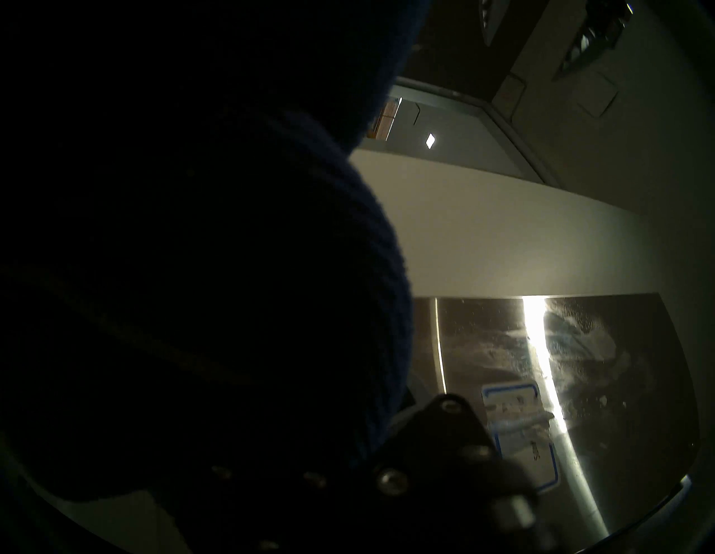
Input: Range to the spot at pixel (493, 217) in mm?
Output: Looks like 410 millimetres.
Input: depth of the spot at pixel (439, 323)
I need it in mm.
Output: Its depth is about 216 millimetres.
Input: Is the spot at pixel (558, 416) more than 100 millimetres from where the picture was taken? (yes/no)
Output: Yes.
